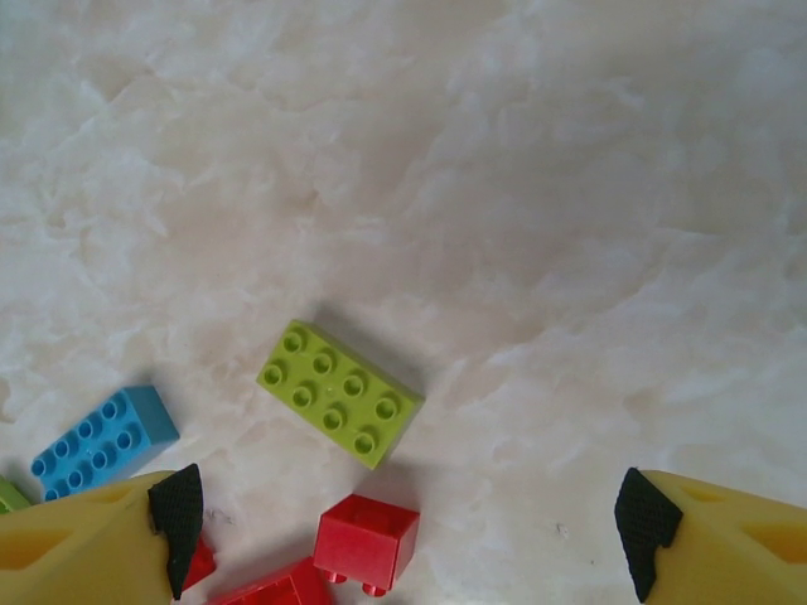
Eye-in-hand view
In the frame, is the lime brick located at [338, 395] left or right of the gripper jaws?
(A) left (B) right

A

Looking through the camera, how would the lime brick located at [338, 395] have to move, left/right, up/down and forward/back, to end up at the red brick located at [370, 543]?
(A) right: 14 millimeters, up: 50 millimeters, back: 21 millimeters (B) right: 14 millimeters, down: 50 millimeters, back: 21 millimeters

B

